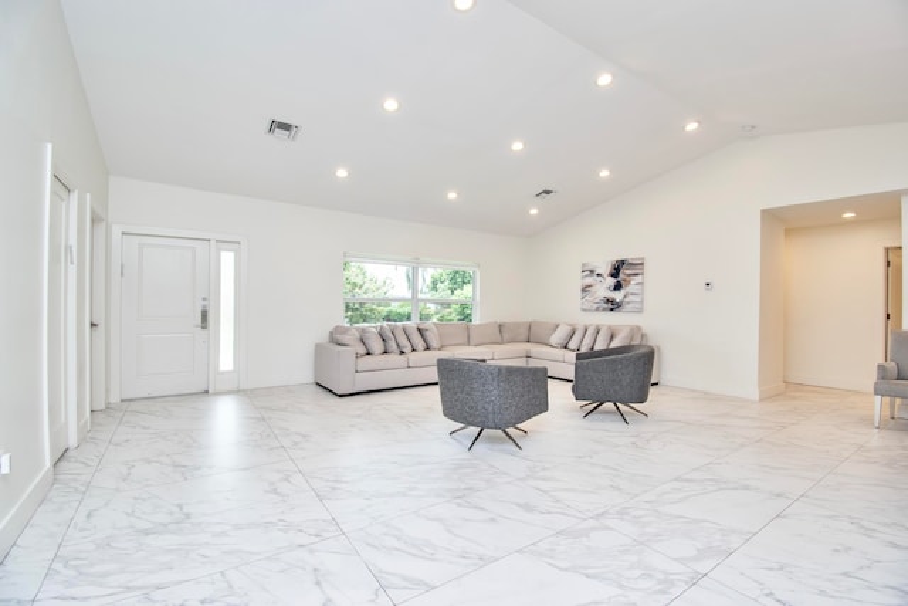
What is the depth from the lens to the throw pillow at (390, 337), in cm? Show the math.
Edges: (383, 323), (394, 353)
Actual size across the view: about 42.2 cm
Size in the image = sqrt((394 - 383)^2 + (353 - 323)^2) = 32 px
Focal length: about 440 px
Distance from the camera = focal length * actual size / size in the image = 440 * 42.2 / 32 = 580.2 cm
